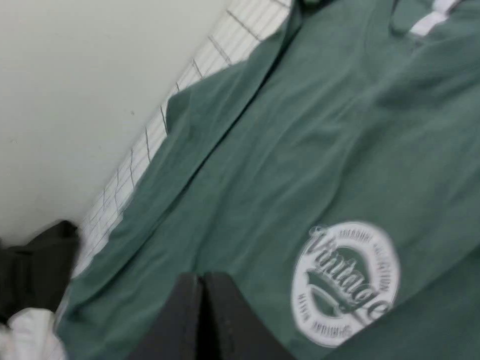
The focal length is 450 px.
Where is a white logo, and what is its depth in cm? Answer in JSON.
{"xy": [346, 280], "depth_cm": 28.3}
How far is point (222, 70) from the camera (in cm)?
56.2
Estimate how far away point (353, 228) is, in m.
0.296
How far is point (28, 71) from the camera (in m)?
0.718
